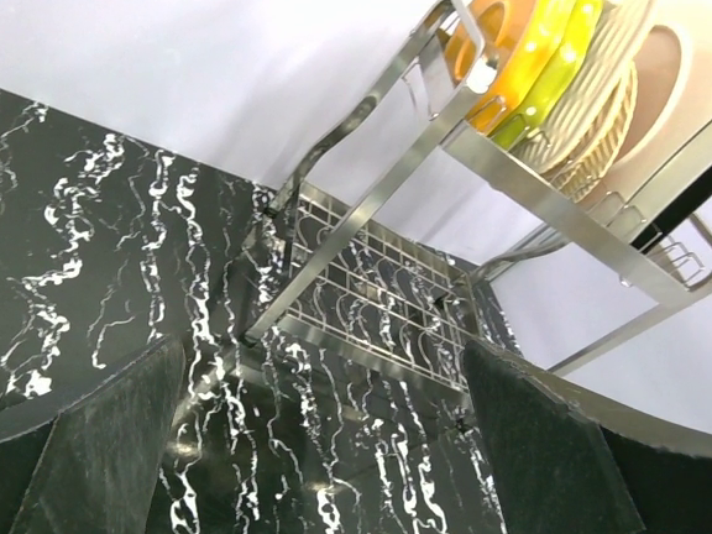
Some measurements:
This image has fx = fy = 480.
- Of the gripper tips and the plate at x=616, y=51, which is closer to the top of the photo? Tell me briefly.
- The plate at x=616, y=51 is nearer the top of the photo than the gripper tips.
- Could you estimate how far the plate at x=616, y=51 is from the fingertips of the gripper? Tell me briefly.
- About 397 mm from the plate at x=616, y=51.
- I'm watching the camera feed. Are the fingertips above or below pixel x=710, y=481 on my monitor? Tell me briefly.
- In the image, the fingertips are above pixel x=710, y=481.
